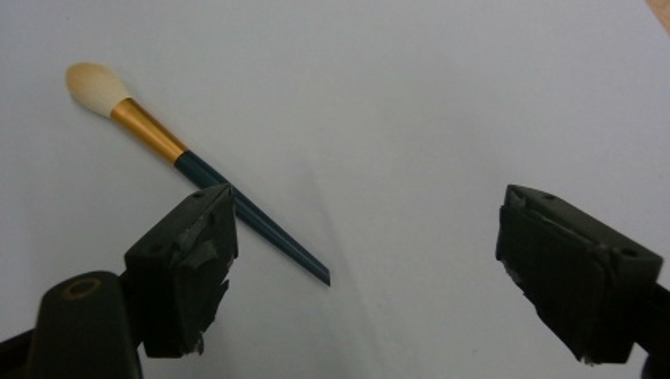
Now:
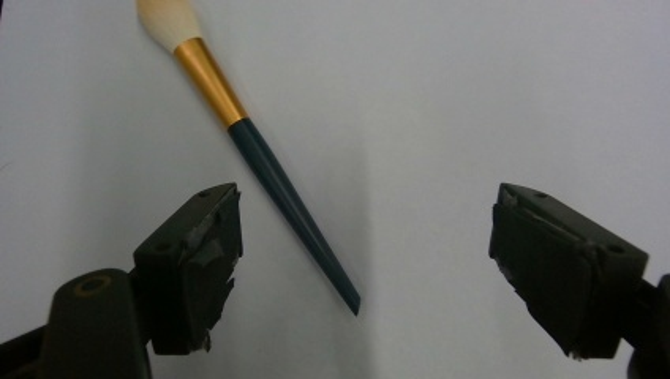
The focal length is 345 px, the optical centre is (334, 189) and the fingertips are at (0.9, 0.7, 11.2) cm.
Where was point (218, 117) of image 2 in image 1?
[162, 156]
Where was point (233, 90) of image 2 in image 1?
[170, 133]
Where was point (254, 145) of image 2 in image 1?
[201, 171]
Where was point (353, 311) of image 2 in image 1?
[327, 284]
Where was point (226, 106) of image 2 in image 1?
[168, 146]
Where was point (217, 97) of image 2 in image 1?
[157, 140]
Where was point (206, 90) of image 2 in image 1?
[146, 138]
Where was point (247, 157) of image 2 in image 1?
[197, 181]
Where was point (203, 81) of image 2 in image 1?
[141, 131]
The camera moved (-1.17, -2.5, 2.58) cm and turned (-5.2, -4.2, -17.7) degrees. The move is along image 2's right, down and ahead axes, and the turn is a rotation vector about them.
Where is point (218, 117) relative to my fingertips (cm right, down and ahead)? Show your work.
Same point in image 1: (162, 156)
Lens distortion: small
With the camera's turn undone = (162, 156) rotated by (5.2, 4.2, 17.7) degrees = (212, 79)
Disparity in y = 79 − 117 = -38 px
Pixels from centre = 79 − 189 = -110 px
Depth = (focal length × move down − pixels from centre × move ahead) ÷ disparity = (345 × (-2.5) − (-110) × 2.58) ÷ (-38) = (-862.5 − (-283.8)) ÷ (-38) = -578.7 ÷ (-38) = 15.2 cm
Right of the camera = (x − centre x) × depth ÷ focal length = (218 − 334) × 15.2 ÷ 345 = -5.1 cm
Down from the camera = (y − centre y) × depth ÷ focal length = (117 − 189) × 15.2 ÷ 345 = -3.2 cm
From the fingertips = (right, down, depth) − fingertips = (-5.1, -3.2, 15.2) − (0.9, 0.7, 11.2) = (-6.0, -3.9, 4.0) cm
If I closed now, would that point be between the fingertips? no
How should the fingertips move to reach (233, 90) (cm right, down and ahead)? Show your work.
Same point in image 1: (170, 133)
Lens distortion: small
With the camera's turn undone = (170, 133) rotated by (5.2, 4.2, 17.7) degrees = (225, 59)
Disparity in y = 59 − 90 = -31 px
Pixels from centre = 59 − 189 = -130 px
Depth = (focal length × move down − pixels from centre × move ahead) ÷ disparity = (345 × (-2.5) − (-130) × 2.58) ÷ (-31) = (-862.5 − (-335.4)) ÷ (-31) = -527.1 ÷ (-31) = 17.0 cm
Right of the camera = (x − centre x) × depth ÷ focal length = (233 − 334) × 17.0 ÷ 345 = -5.0 cm
Down from the camera = (y − centre y) × depth ÷ focal length = (90 − 189) × 17.0 ÷ 345 = -4.9 cm
From the fingertips = (right, down, depth) − fingertips = (-5.0, -4.9, 17.0) − (0.9, 0.7, 11.2) = (-5.9, -5.6, 5.8) cm
If I closed now, would that point be between the fingertips? no
